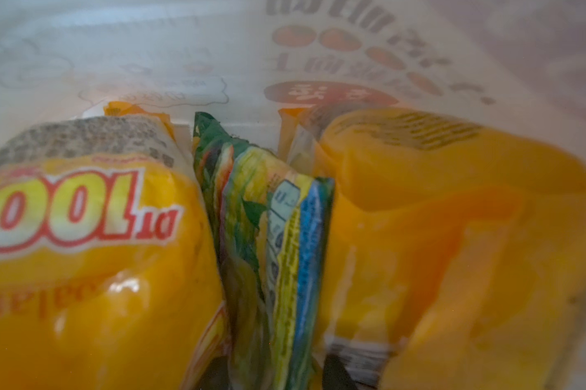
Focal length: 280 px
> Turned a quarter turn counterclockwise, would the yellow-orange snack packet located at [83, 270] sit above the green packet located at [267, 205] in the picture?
no
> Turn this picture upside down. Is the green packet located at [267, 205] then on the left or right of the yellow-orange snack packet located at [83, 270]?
left
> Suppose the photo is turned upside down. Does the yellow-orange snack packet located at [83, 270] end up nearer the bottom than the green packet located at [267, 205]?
no
